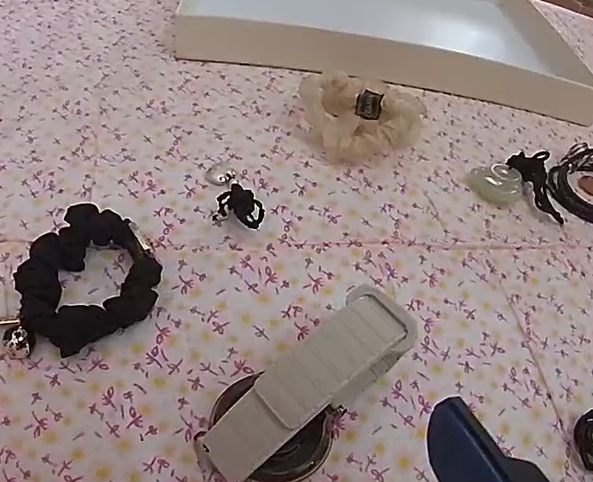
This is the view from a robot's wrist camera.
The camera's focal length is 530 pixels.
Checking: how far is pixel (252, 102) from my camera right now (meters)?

About 0.319 meters.

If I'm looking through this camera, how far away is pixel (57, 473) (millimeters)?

About 156 millimeters.

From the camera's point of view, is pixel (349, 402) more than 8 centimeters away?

Yes.

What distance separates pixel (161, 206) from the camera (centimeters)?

About 24.9 centimeters.

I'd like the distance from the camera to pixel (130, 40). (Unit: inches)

About 14.2 inches.

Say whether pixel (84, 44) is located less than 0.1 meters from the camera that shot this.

No.

